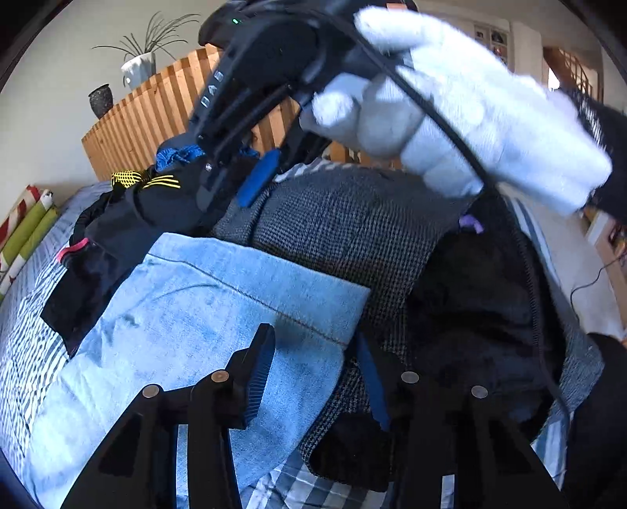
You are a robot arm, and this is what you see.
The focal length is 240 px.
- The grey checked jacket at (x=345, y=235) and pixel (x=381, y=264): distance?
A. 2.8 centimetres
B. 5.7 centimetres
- A
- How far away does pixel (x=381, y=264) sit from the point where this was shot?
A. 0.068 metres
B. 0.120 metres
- B
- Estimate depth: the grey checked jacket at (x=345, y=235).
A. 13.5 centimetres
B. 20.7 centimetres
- A
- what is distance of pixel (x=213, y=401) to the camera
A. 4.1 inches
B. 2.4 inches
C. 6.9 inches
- B
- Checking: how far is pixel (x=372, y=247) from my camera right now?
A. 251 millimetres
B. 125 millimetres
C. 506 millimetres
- B
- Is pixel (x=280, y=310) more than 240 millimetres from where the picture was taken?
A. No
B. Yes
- A
